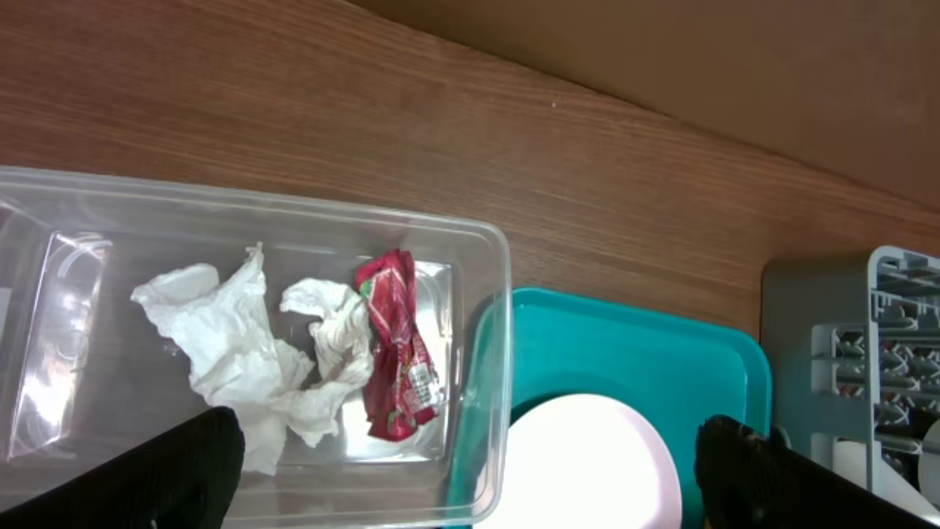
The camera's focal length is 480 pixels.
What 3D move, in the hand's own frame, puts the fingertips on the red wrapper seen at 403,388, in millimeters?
left 50 mm, down 159 mm and forward 199 mm
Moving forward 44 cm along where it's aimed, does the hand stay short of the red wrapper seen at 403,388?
no
